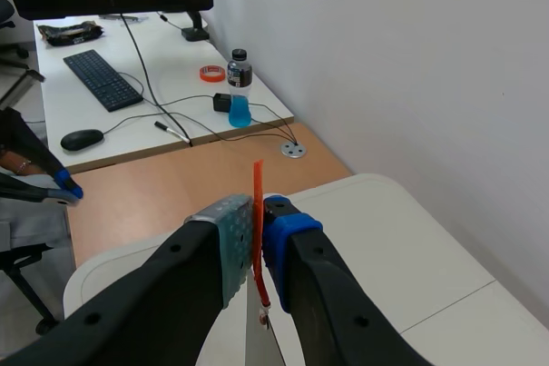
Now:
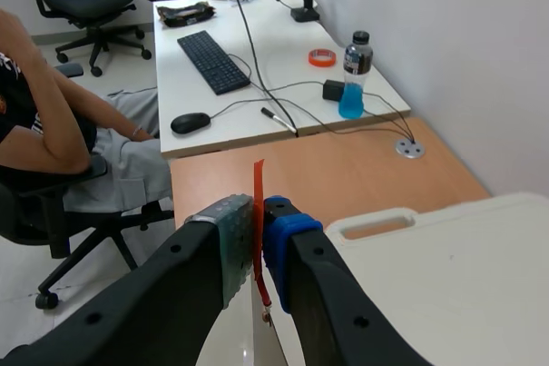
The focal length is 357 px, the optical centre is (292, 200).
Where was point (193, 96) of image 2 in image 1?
[84, 113]
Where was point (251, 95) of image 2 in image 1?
[144, 111]
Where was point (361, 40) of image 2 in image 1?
[240, 57]
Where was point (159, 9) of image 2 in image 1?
[40, 28]
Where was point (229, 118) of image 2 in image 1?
[122, 133]
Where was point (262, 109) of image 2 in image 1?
[156, 123]
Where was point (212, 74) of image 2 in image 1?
[103, 91]
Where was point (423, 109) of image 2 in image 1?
[304, 115]
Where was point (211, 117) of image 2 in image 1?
[104, 133]
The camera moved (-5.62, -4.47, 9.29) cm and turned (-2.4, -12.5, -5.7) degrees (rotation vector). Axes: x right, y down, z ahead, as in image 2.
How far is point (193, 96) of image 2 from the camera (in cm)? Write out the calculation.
Same point in image 1: (84, 113)
Lens distortion: small
Without the rotation = (84, 113) rotated by (2.4, 12.5, 5.7) degrees = (185, 91)
Disparity in x = 185 - 193 = -8 px, too small to triangulate
Depth ≈ 103.1 cm
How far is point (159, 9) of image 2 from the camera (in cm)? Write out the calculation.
Same point in image 1: (40, 28)
Lens distortion: small
Without the rotation = (40, 28) rotated by (2.4, 12.5, 5.7) degrees = (155, 11)
Disparity in x = 155 - 159 = -4 px, too small to triangulate
Depth ≈ 137.3 cm
